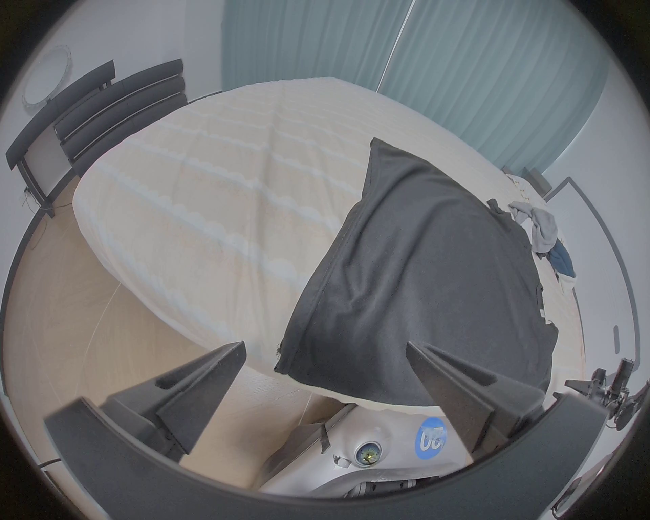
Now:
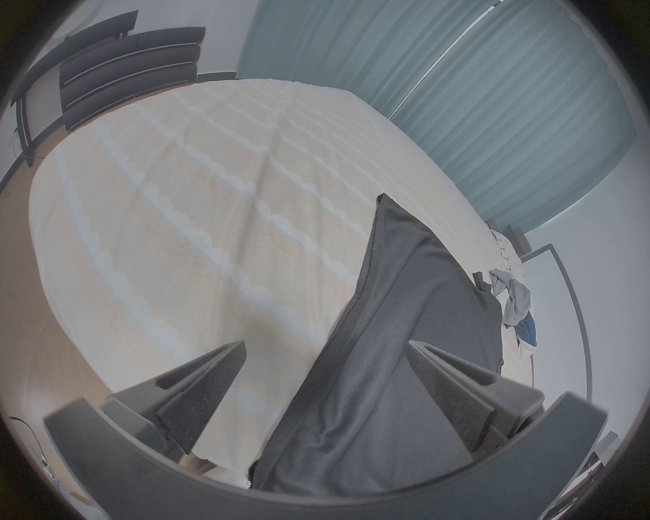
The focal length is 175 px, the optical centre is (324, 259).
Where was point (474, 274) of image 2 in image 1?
[488, 201]
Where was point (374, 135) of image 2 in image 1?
[361, 105]
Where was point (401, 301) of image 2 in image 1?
[406, 205]
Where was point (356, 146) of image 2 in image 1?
[345, 114]
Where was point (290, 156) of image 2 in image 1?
[290, 127]
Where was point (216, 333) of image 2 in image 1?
[253, 225]
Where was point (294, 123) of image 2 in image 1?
[288, 108]
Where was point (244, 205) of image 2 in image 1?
[263, 156]
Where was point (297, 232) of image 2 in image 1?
[305, 166]
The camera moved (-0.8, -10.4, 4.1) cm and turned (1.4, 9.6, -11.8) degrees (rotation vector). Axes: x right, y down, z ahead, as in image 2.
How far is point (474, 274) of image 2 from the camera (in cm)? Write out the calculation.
Match in image 1: (488, 201)
Lens distortion: too large to triangulate
Estimated depth: about 40.6 cm
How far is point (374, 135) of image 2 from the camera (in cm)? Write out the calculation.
Match in image 1: (361, 105)
Lens distortion: too large to triangulate
Estimated depth: about 51.5 cm
